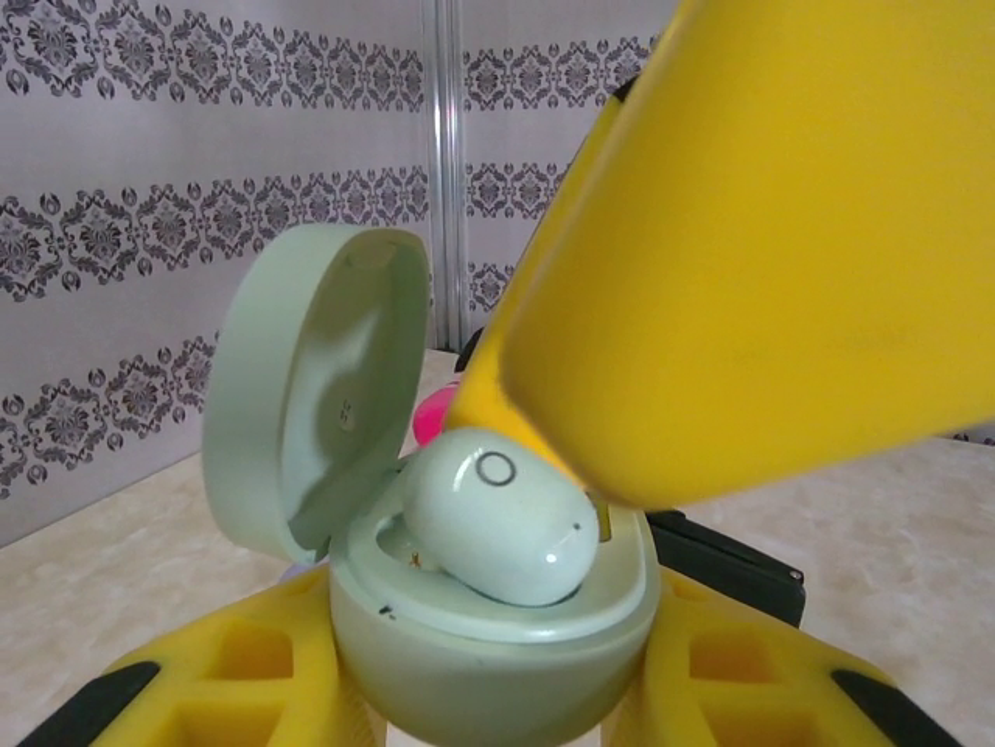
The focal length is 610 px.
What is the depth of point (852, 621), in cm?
35.6
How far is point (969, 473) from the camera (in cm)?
50.9
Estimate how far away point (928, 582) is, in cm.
38.6
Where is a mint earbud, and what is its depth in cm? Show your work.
Position in the image: (506, 520)
Endpoints: (412, 465), (587, 572)
Apparent size = √((587 - 412)² + (572 - 465)²) = 205 px
Physical size ≈ 2.1 cm
Depth = focal length × physical size / apparent size = 610 × 2.1 / 205 = 6.2 cm
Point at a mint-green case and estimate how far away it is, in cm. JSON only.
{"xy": [498, 671], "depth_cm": 5.6}
